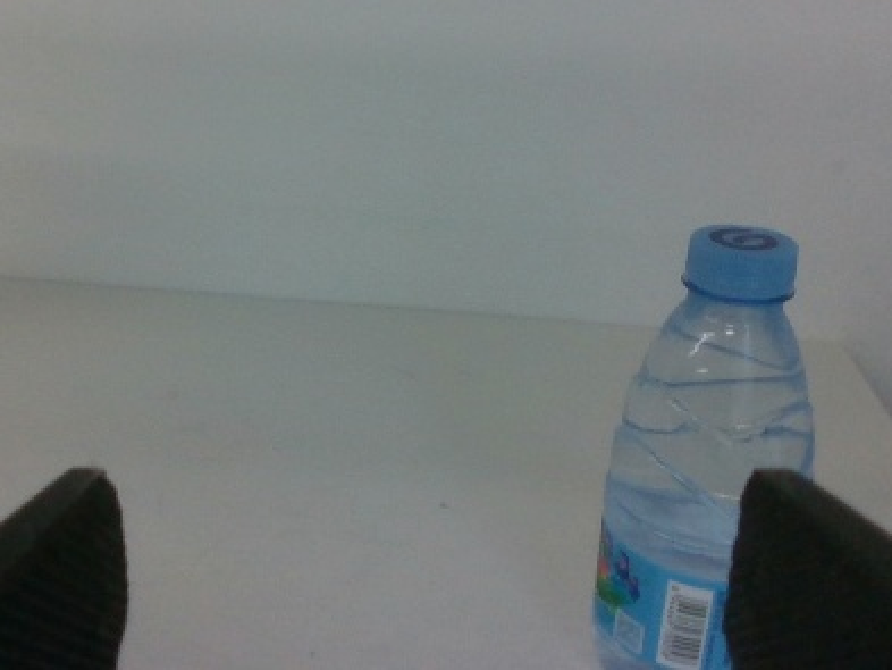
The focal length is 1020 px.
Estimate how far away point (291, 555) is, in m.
0.422
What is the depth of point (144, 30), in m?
0.629
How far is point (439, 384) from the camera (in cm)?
56.9
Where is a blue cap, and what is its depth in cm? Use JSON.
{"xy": [741, 257], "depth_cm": 30.4}
